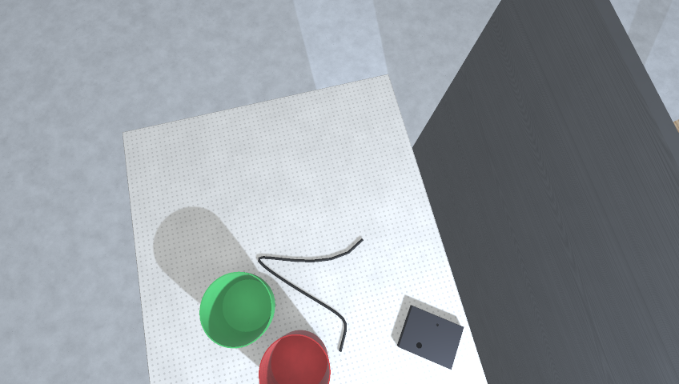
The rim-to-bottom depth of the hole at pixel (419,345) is 1.0 cm.
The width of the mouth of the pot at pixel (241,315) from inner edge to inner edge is 11.5 cm.
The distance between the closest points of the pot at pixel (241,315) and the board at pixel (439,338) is 22.7 cm.
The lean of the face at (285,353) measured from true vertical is 90°.
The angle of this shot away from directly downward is 14°.
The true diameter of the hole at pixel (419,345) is 1.0 cm.
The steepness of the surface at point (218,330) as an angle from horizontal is 82°.
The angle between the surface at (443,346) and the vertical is 90°.
